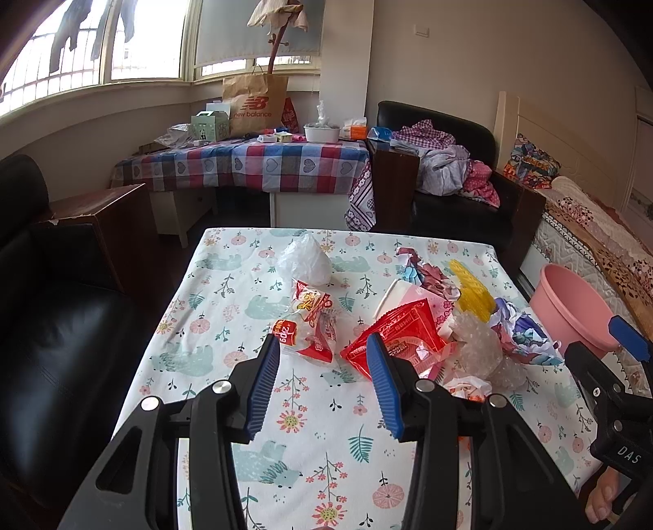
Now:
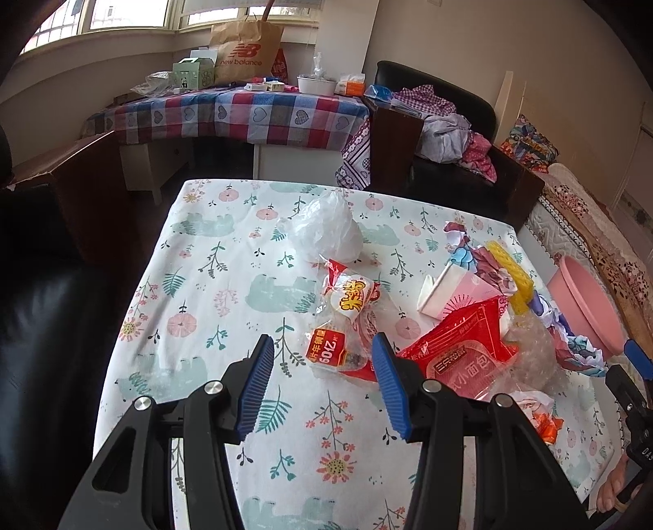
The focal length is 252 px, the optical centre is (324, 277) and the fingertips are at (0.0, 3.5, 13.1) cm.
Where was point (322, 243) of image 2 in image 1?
[297, 271]
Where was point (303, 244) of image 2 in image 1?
[285, 273]
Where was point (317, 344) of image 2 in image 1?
[277, 328]
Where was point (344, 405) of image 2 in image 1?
[303, 380]
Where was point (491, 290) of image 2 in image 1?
[435, 297]
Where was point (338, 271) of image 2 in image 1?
[303, 288]
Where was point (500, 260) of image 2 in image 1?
[456, 274]
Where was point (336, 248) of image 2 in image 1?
[308, 274]
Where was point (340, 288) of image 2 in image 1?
[300, 298]
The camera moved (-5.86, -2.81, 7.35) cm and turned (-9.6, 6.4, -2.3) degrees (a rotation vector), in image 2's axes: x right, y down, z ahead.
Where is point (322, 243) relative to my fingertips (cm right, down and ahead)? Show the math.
Match in image 1: (297, 271)
Lens distortion: small
Corrected for the turn = (297, 271) rotated by (9.6, -6.4, 2.3) degrees = (268, 226)
Disparity in x = 268 - 322 = -54 px
Pixels from centre = 268 - 324 = -56 px
Depth = (focal length * move right - pixels from centre * move ahead) / disparity = (252 * (-5.86) - (-56) * 7.35) / (-54) = (-1476.72 - (-411.6)) / (-54) = -1065.12 / (-54) = 19.7 cm
Right of the camera = (x - centre x) * depth / focal length = (322 - 324) * 19.7 / 252 = -0.2 cm
Down from the camera = (y - centre y) * depth / focal length = (243 - 277) * 19.7 / 252 = -2.7 cm
From the fingertips = (right, down, depth) - fingertips = (-0.2, -2.7, 19.7) - (0.0, 3.5, 13.1) = (-0.2, -6.2, 6.6) cm
Between the fingers? no
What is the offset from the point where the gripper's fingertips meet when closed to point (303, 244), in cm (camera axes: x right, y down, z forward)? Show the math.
Match in image 1: (285, 273)
Lens distortion: small
Corrected for the turn = (285, 273) rotated by (9.6, -6.4, 2.3) degrees = (256, 227)
Disparity in x = 256 - 303 = -47 px
Pixels from centre = 256 - 324 = -68 px
Depth = (focal length * move right - pixels from centre * move ahead) / disparity = (252 * (-5.86) - (-68) * 7.35) / (-47) = (-1476.72 - (-499.8)) / (-47) = -976.92 / (-47) = 20.8 cm
Right of the camera = (x - centre x) * depth / focal length = (303 - 324) * 20.8 / 252 = -1.7 cm
Down from the camera = (y - centre y) * depth / focal length = (244 - 277) * 20.8 / 252 = -2.7 cm
From the fingertips = (right, down, depth) - fingertips = (-1.7, -2.7, 20.8) - (0.0, 3.5, 13.1) = (-1.7, -6.2, 7.7) cm
Between the fingers? no
